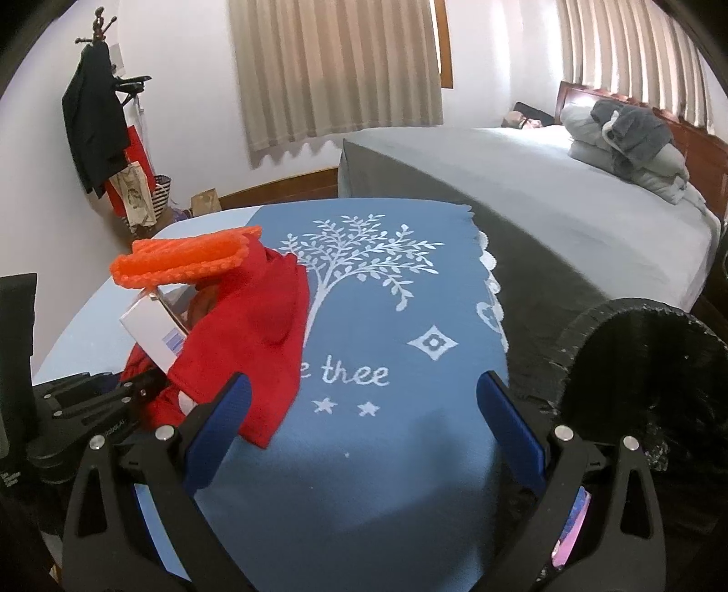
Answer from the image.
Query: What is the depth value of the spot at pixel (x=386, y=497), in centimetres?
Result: 11.5 cm.
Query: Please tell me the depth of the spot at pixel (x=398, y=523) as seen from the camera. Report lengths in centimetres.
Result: 10.3 cm.
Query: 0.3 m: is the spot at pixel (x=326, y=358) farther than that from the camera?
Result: No.
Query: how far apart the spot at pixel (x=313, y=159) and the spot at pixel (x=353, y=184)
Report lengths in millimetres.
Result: 692 mm.
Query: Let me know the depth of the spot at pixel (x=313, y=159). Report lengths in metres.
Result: 1.924 m.
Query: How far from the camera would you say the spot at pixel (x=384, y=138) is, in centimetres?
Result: 114.2 cm.
